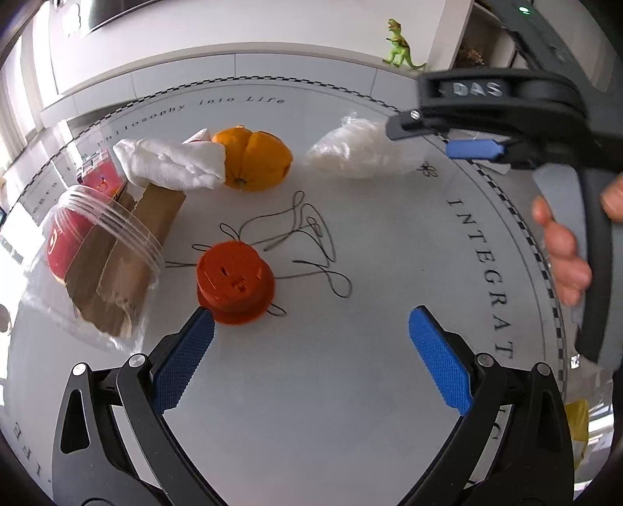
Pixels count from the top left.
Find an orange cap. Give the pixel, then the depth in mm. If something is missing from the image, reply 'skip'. (234,282), 111 mm
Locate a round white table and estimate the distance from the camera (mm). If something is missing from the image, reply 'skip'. (351,389), 118 mm
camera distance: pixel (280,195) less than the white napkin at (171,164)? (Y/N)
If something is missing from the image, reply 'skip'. N
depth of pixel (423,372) About 126 mm.
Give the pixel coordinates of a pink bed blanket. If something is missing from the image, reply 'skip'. skip
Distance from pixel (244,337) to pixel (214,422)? Roughly 55 mm.
